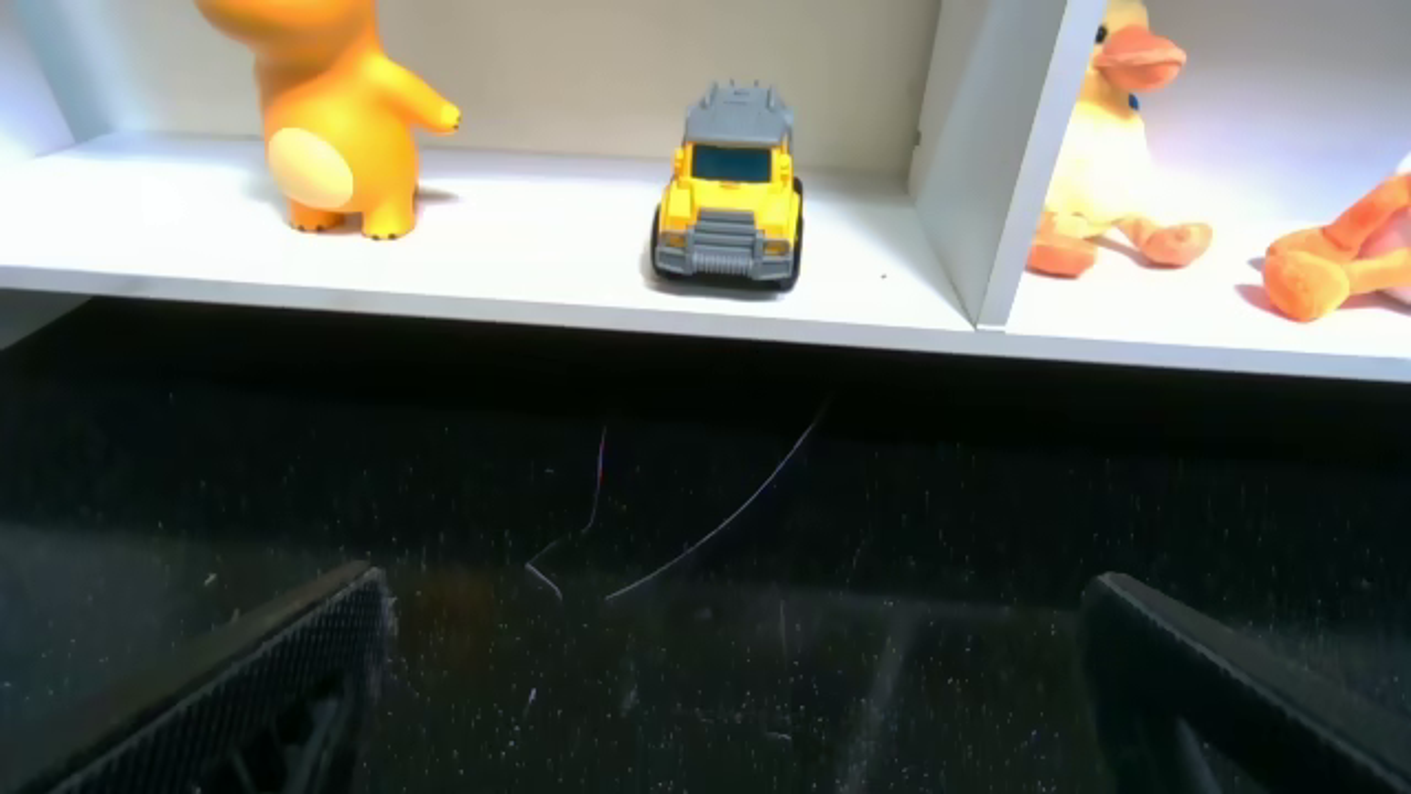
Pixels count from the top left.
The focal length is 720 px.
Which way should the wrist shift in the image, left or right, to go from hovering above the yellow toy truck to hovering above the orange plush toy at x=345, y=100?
left

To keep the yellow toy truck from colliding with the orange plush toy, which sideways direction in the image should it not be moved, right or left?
left

